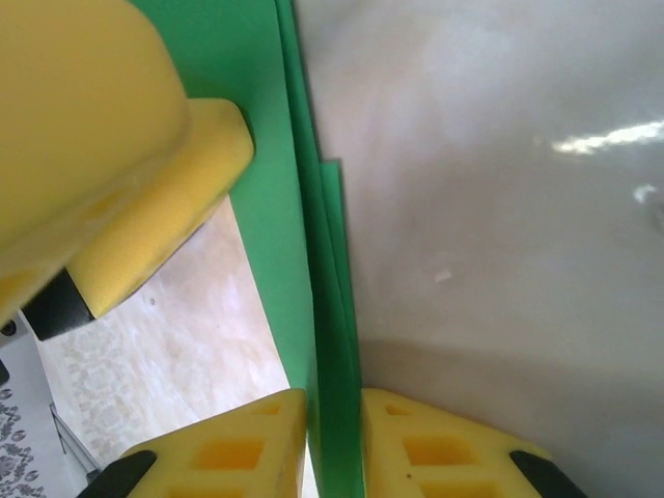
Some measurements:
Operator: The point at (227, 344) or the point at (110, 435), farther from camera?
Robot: point at (110, 435)
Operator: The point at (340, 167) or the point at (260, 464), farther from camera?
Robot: point at (340, 167)
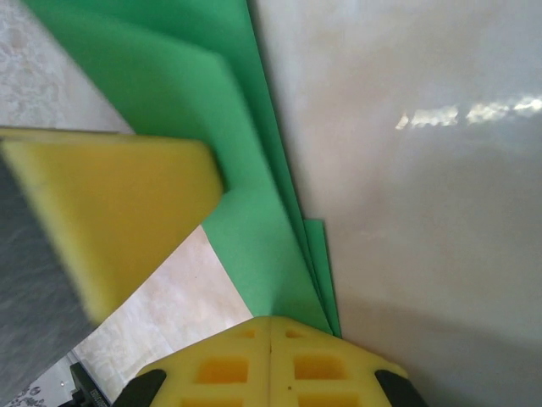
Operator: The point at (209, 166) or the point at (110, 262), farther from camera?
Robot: point at (209, 166)
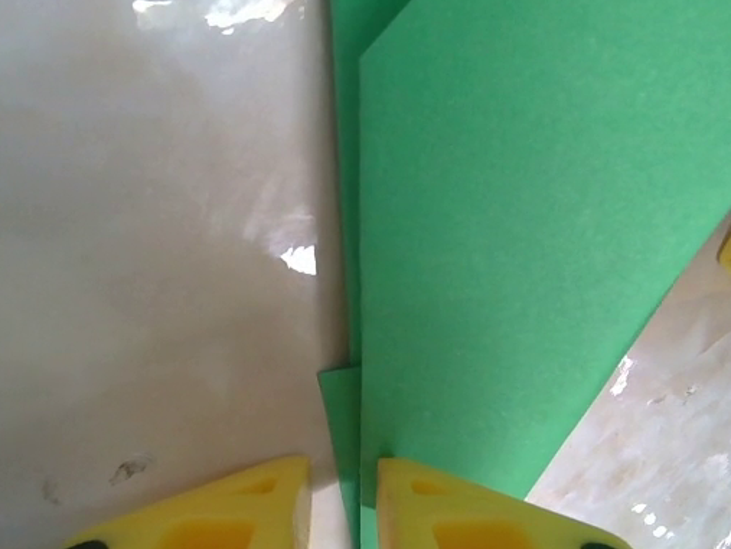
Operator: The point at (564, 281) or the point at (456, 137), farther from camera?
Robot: point at (564, 281)
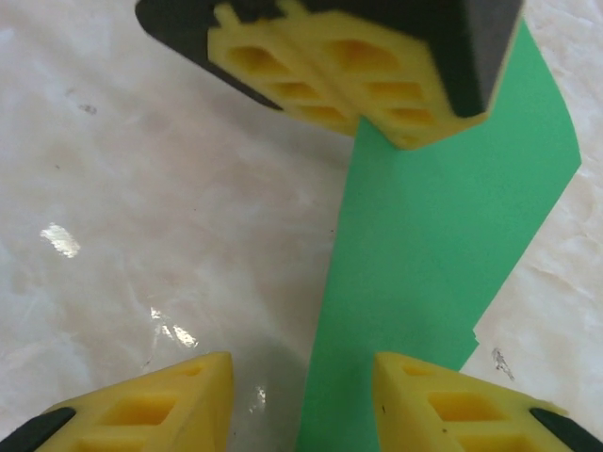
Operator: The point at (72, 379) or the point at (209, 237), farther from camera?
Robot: point at (209, 237)
